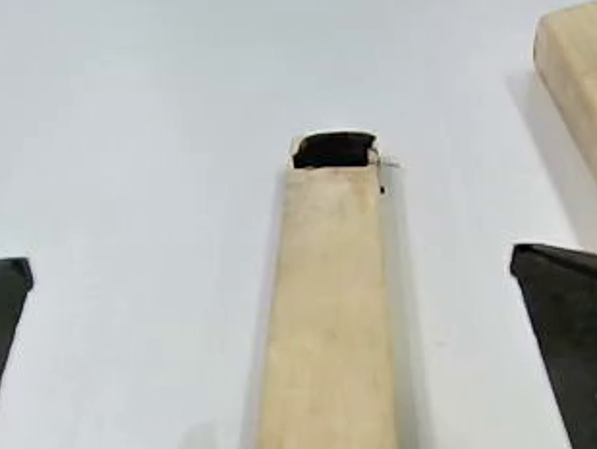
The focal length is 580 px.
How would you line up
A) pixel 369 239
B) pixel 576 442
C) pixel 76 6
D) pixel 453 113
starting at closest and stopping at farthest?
pixel 576 442 → pixel 369 239 → pixel 453 113 → pixel 76 6

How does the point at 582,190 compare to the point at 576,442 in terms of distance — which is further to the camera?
the point at 582,190

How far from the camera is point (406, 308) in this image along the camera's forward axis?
0.165 meters

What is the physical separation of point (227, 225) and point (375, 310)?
0.226 ft

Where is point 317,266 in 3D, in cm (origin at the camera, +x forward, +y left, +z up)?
(16.6, -0.5, -1.2)

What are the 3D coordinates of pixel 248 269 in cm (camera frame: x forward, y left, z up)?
(18.3, 1.6, -1.4)

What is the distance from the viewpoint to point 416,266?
177mm

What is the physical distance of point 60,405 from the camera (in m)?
0.150

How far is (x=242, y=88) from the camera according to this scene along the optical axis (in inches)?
10.60

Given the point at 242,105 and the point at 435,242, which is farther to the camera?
the point at 242,105

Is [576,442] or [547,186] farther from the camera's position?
[547,186]

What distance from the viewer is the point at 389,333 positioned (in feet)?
0.487

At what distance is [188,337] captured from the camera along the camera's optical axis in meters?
0.165

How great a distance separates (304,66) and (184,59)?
0.064 m

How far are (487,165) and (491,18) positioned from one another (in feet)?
0.377

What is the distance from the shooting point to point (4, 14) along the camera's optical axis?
36.4cm

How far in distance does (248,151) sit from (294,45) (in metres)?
0.087

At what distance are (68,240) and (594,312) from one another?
0.564 feet

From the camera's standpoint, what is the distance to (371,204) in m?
0.185

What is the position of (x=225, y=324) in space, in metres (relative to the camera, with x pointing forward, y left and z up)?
(0.168, 0.021, -0.029)

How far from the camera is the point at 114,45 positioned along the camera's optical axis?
0.316 m

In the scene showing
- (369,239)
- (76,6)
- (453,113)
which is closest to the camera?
(369,239)

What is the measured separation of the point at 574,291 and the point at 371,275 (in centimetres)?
7.9
